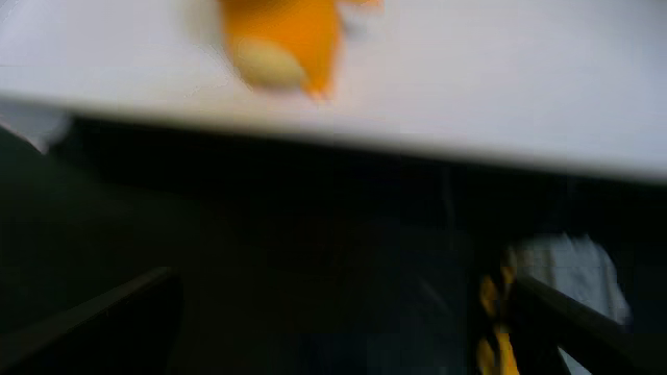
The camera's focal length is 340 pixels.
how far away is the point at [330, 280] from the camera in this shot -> It's roughly 25.9 cm from the lens.
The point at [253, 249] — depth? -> 27.3 cm or so.
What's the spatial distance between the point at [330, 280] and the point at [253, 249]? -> Straight line: 6.7 cm.
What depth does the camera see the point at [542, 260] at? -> Approximately 19.4 cm.
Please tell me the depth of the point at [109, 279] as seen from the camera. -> Around 27.1 cm.
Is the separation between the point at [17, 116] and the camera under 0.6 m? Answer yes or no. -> Yes.
